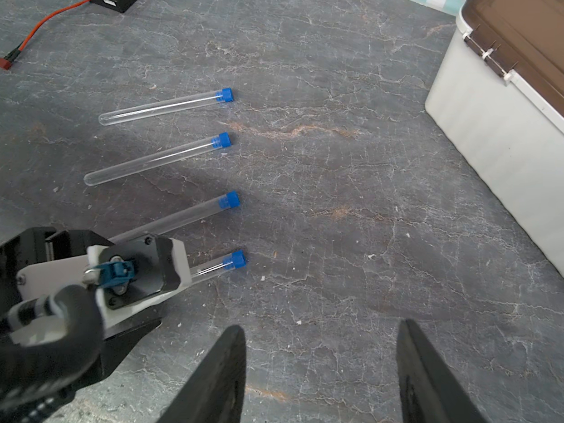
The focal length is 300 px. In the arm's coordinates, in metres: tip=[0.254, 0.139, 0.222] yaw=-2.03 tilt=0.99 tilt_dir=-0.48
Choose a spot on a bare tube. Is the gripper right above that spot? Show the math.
Bare tube: pixel (205, 209)
Where the gripper would land: (309, 359)
Offset right in the image ≈ -0.117 m
Offset up in the image ≈ 0.131 m
Image right, in the arm's axes = (cos(yaw), sin(yaw)) = (cos(-2.03), sin(-2.03)) = (-0.443, -0.896)
Image up, in the arm's axes = (-sin(yaw), cos(yaw)) = (0.896, -0.443)
Move = offset right · image right + offset up · image up = -0.117 · (-0.443, -0.896) + 0.131 · (0.896, -0.443) = (0.169, 0.047) m
Target = tip + move = (0.254, 0.139) + (0.169, 0.047) = (0.423, 0.186) m
Length of the move = √(0.169² + 0.047²) = 0.175 m
Lined up (within 0.02 m)? 0.175 ≥ 0.02, so no
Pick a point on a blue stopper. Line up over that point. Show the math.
Blue stopper: pixel (238, 258)
Where the gripper would land: (309, 359)
Offset right in the image ≈ -0.075 m
Offset up in the image ≈ 0.084 m
Image right, in the arm's axes = (cos(yaw), sin(yaw)) = (cos(-2.03), sin(-2.03)) = (-0.443, -0.896)
Image up, in the arm's axes = (-sin(yaw), cos(yaw)) = (0.896, -0.443)
Move = offset right · image right + offset up · image up = -0.075 · (-0.443, -0.896) + 0.084 · (0.896, -0.443) = (0.108, 0.030) m
Target = tip + move = (0.254, 0.139) + (0.108, 0.030) = (0.362, 0.169) m
Length of the move = √(0.108² + 0.030²) = 0.112 m
Lined up already (within 0.02 m)? 0.112 ≥ 0.02, so no
